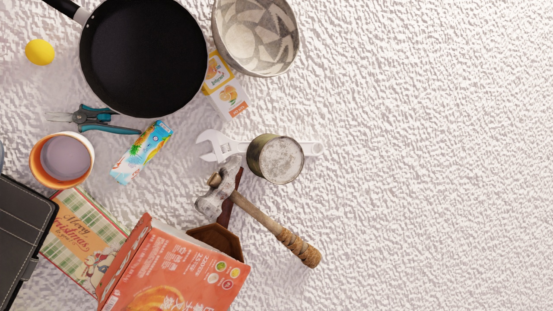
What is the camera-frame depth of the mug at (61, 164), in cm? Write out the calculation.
Opposite edges: (28, 159), (94, 159)
True span parallel to the image plane ≈ 10.2 cm
Span in the image = 94 − 28 = 66 px
Focal length ≈ 400 px
Depth = focal length × true span / span in the image = 400 × 10.2 / 66 = 61.8 cm
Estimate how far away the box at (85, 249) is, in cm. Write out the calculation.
Opposite edges: (50, 196), (118, 250)
True span parallel to the image plane ≈ 14.6 cm
Span in the image = √((118 − 50)² + (250 − 196)²) = 87 px
Depth = focal length × true span / span in the image = 400 × 14.6 / 87 = 67.1 cm
